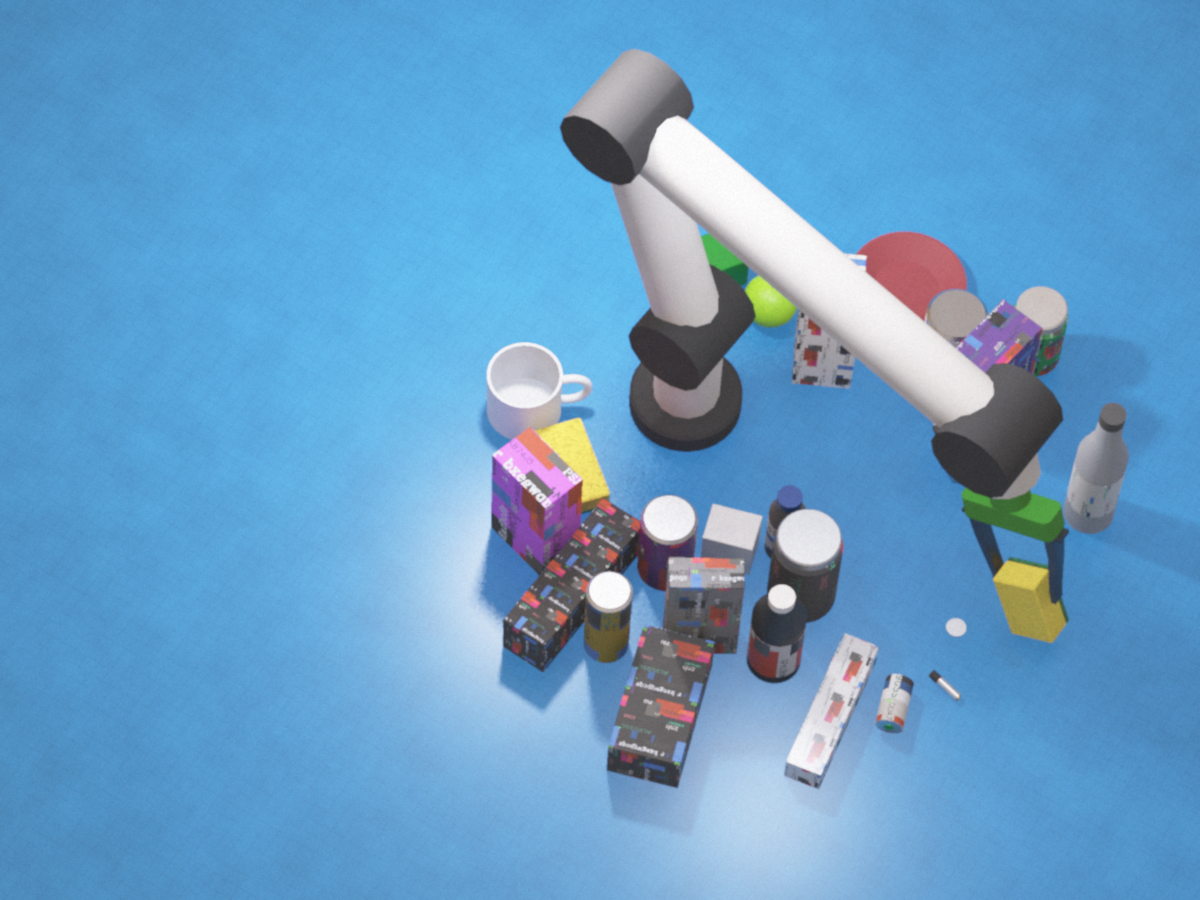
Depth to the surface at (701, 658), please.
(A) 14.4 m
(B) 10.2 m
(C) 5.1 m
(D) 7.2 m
C

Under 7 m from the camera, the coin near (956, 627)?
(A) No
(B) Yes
B

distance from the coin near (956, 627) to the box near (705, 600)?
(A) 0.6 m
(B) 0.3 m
B

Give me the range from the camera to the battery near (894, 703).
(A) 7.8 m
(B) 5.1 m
B

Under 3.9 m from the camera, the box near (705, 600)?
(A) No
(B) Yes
A

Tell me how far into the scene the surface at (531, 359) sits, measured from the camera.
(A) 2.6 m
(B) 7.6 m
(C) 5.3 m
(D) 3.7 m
C

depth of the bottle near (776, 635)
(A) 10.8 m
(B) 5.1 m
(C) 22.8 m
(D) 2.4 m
B

